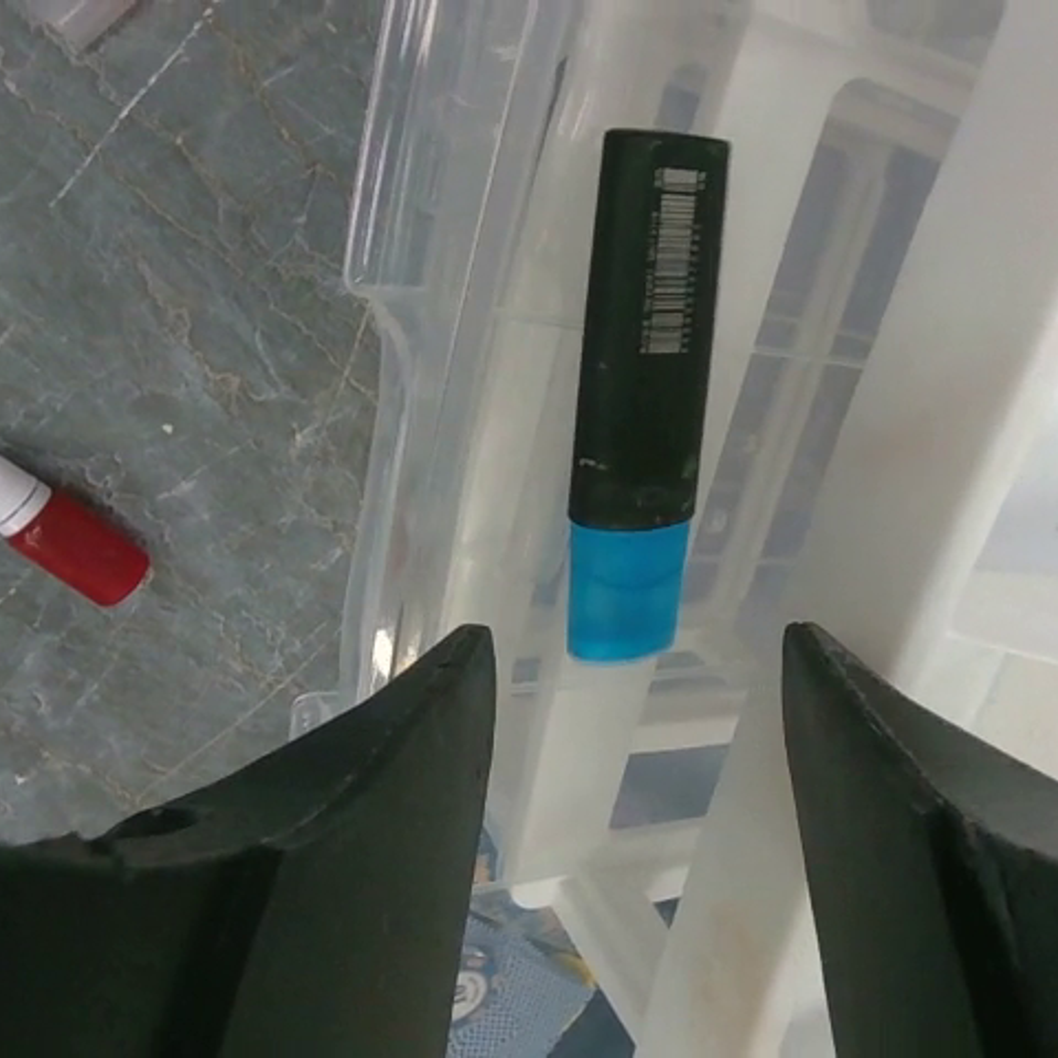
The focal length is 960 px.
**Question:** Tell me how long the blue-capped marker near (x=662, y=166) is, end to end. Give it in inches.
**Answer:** 4.1 in

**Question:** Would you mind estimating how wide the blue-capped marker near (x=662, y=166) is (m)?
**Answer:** 0.024 m

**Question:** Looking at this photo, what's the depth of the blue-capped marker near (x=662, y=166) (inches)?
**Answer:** 6.5 in

